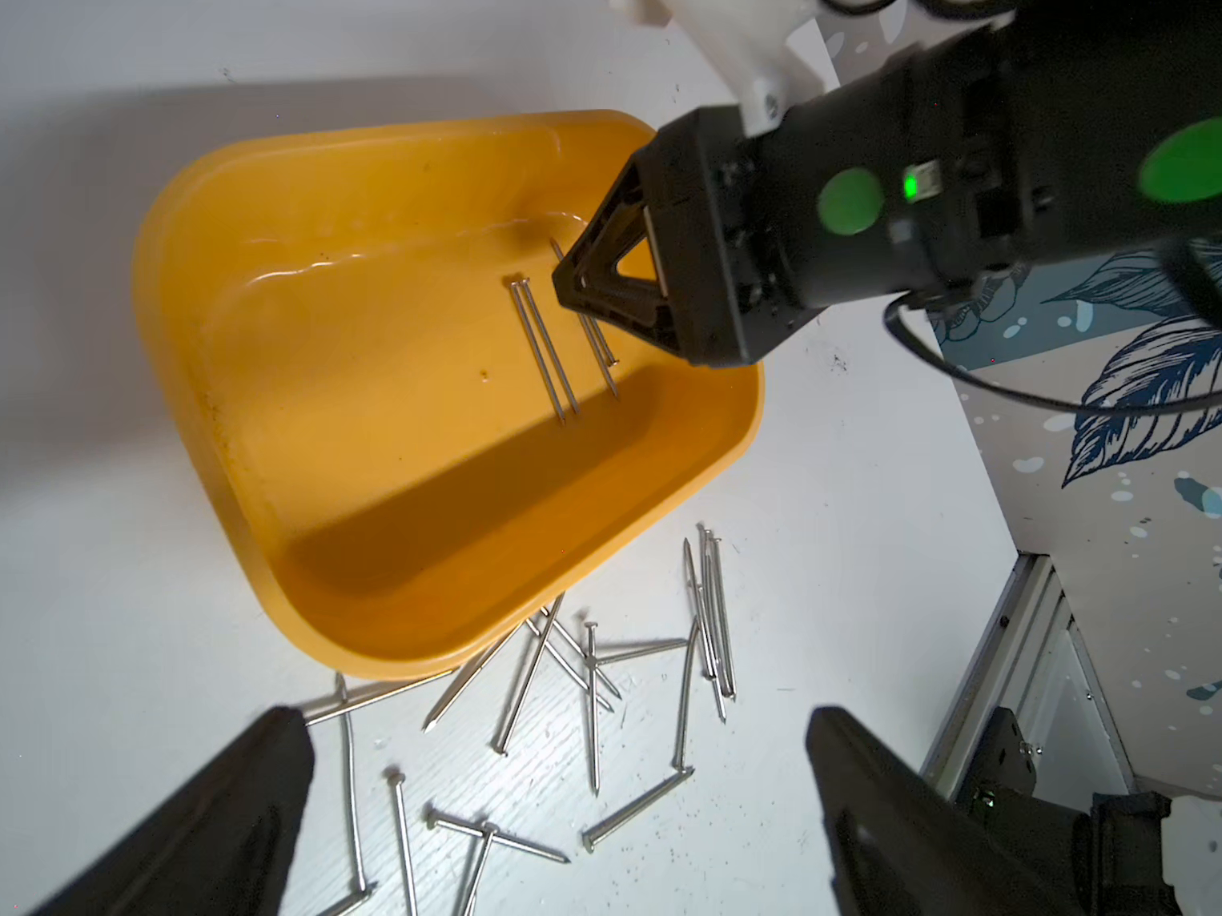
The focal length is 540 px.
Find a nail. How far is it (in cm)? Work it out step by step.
Position in the image: (665, 787)
Endpoints: (583, 845), (683, 769)
Span in pixels = √((683 − 583)² + (845 − 769)²) = 126 px
Physical span ≈ 6.5 cm
Depth = focal length × physical span ÷ span in pixels = 540 × 6.5 ÷ 126 = 27.9 cm
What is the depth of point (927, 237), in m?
0.13
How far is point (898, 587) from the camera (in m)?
0.44
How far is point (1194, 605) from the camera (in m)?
0.54
